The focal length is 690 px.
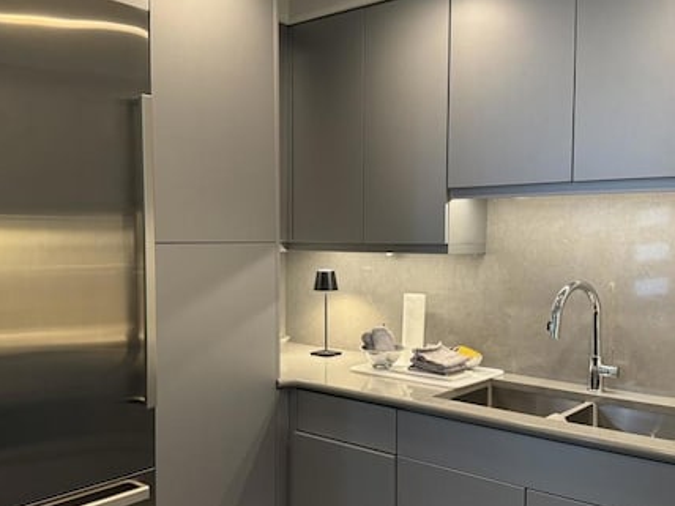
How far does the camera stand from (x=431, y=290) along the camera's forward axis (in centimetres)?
295

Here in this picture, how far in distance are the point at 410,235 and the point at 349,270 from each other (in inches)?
27.4

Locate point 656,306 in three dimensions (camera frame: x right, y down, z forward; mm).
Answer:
(1089, 183, 2324)

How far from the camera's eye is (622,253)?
2395mm

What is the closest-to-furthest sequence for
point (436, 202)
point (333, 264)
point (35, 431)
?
point (35, 431) < point (436, 202) < point (333, 264)

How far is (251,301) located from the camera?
96.3 inches

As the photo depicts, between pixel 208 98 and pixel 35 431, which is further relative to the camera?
pixel 208 98

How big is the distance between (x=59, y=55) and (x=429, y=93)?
4.20ft

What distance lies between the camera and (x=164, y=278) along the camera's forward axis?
7.07 feet

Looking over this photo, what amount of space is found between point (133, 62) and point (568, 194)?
4.67 feet

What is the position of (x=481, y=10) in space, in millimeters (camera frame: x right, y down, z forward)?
(501, -842, 2389)

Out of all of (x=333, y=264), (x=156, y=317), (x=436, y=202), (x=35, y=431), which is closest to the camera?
(x=35, y=431)

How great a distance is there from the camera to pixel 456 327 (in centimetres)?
287

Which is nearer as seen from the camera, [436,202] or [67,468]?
[67,468]

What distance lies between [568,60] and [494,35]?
11.5 inches

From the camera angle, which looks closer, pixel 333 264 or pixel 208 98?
pixel 208 98

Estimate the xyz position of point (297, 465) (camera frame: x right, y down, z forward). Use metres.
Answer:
(-0.15, 0.81, 2.58)

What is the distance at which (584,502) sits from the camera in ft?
6.10

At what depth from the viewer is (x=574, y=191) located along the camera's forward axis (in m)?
2.21

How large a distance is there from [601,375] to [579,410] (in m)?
0.19

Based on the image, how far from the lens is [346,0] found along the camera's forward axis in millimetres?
2762

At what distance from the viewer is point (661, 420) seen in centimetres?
219

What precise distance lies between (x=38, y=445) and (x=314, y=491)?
3.52 feet
